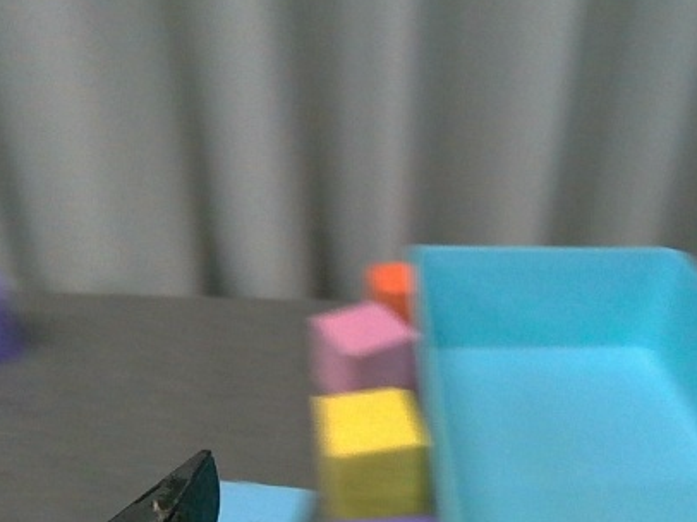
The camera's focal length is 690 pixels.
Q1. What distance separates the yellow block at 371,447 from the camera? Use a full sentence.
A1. The distance from the camera to the yellow block at 371,447 is 41.7 centimetres.

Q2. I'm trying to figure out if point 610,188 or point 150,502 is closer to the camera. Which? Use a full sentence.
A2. From the camera's viewpoint, the closer of point 610,188 and point 150,502 is point 150,502.

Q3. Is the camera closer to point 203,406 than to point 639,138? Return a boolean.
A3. True

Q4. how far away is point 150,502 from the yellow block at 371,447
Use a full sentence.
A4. Measured in 3D, the distance from the yellow block at 371,447 to point 150,502 is 34.3 centimetres.

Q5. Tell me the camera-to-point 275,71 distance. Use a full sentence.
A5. The z-distance from the camera to point 275,71 is 61.5 centimetres.

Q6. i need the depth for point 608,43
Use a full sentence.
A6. Point 608,43 lies at roughly 62.9 centimetres from the camera.

